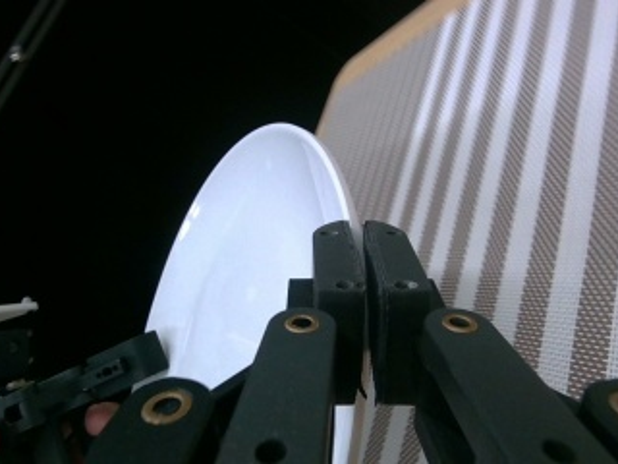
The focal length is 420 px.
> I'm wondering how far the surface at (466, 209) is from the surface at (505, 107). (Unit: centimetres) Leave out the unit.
6.0
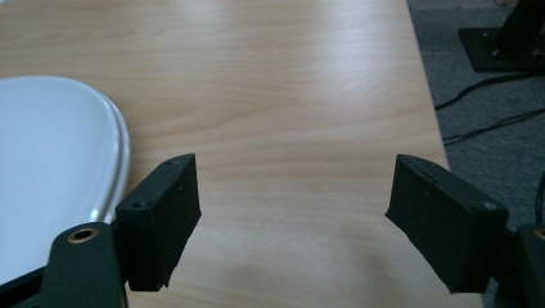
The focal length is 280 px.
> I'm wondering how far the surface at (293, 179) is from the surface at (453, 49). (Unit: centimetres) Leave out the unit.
159.7
